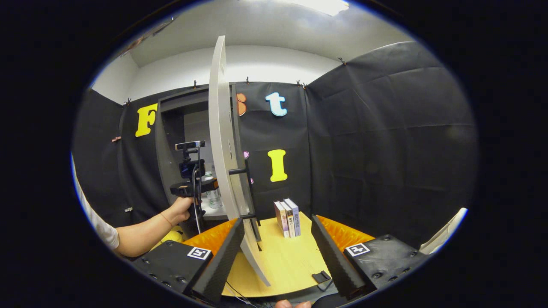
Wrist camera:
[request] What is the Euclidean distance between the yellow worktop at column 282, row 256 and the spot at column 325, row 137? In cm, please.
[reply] The vector from the yellow worktop at column 282, row 256 to the spot at column 325, row 137 has a length of 101.6 centimetres.
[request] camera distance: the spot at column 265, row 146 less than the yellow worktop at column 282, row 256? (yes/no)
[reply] no
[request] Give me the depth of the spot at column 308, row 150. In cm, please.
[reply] Along the camera's viewing axis, the spot at column 308, row 150 is 127.4 centimetres out.
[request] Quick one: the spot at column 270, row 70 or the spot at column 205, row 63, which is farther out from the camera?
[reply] Between the spot at column 270, row 70 and the spot at column 205, row 63, the one that lies farther from the camera is the spot at column 270, row 70.
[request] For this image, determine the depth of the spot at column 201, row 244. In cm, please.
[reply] In camera coordinates, the spot at column 201, row 244 has a depth of 7.7 centimetres.
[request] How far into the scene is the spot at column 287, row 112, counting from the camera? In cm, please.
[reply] The distance from the camera to the spot at column 287, row 112 comes out to 121.6 centimetres.
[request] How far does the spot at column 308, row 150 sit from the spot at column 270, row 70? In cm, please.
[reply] The real-world distance between the spot at column 270, row 70 and the spot at column 308, row 150 is approximately 115.8 centimetres.
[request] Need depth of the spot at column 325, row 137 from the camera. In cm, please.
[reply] The distance from the camera to the spot at column 325, row 137 comes out to 107.8 centimetres.
